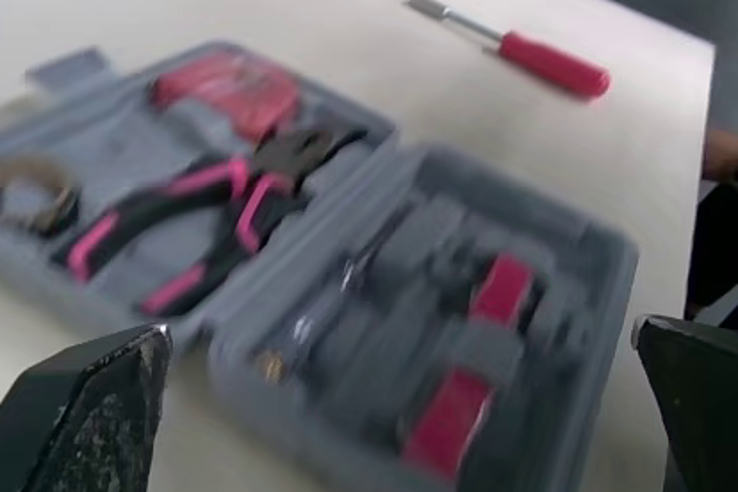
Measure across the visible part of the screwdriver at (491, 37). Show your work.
True span ≈ 16.8 cm
Opposite edges: (409, 0), (607, 90)
Span in the image = √((607 - 409)² + (90 - 0)²) = 217 px
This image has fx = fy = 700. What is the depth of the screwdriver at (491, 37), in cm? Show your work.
Distance = focal length · true span / span in the image = 700 · 16.8 / 217 = 54.2 cm
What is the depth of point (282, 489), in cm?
20.0
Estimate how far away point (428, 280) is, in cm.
27.7
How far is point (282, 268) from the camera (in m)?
0.248
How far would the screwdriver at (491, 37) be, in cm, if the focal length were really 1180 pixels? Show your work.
Distance = focal length · true span / span in the image = 1180 · 16.8 / 217 = 91.4 cm
